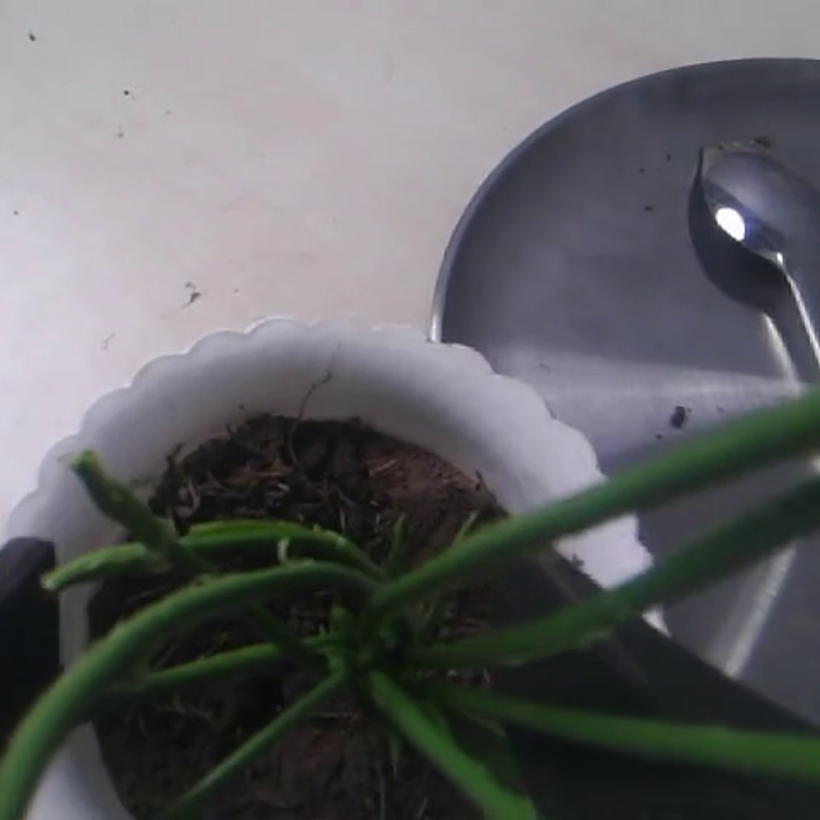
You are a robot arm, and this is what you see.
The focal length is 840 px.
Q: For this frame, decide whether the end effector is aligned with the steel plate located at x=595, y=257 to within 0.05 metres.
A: No.
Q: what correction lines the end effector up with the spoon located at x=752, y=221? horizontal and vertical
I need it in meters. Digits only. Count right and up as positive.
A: 0.16, 0.02
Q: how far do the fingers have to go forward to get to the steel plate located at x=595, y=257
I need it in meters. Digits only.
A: 0.18
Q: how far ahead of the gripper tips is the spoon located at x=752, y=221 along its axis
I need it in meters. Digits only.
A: 0.18
